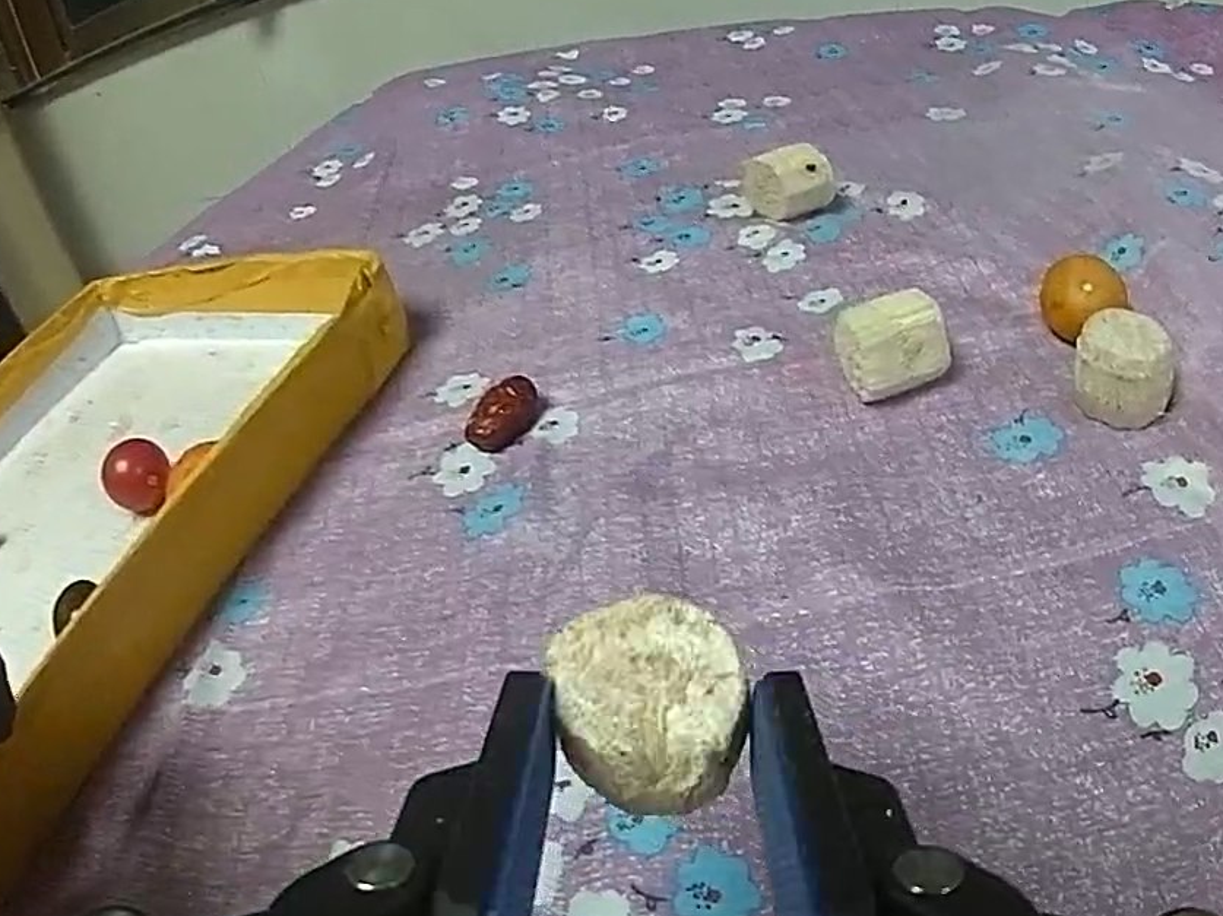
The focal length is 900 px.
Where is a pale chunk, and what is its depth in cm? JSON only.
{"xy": [650, 719], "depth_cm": 11.2}
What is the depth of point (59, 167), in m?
1.702
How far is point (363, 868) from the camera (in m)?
0.074
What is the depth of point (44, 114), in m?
1.609
